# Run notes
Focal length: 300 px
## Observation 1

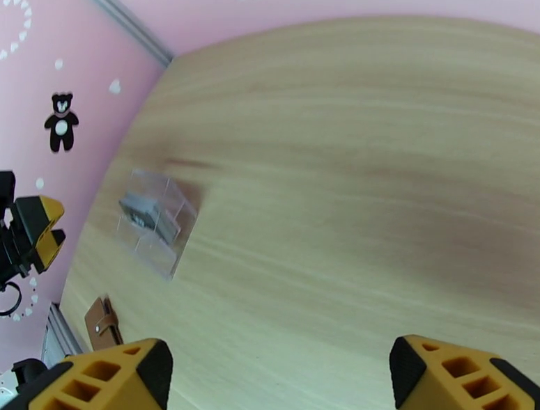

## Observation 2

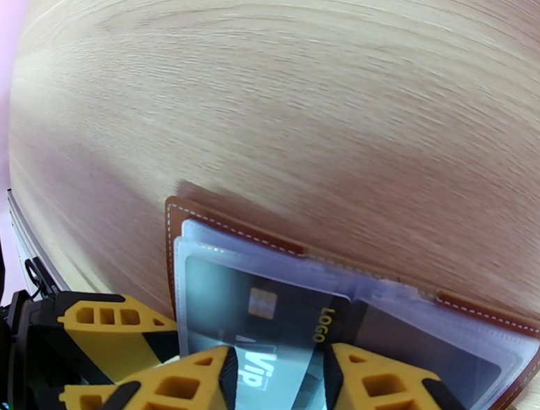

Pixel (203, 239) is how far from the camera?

10.2 cm

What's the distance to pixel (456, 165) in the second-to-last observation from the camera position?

23.2 cm

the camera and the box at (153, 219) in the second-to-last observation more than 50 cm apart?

nope

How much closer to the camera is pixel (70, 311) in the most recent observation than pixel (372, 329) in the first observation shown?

11.0 cm

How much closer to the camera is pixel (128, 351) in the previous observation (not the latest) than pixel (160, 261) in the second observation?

5.8 cm

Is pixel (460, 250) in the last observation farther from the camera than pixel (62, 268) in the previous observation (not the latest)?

nope

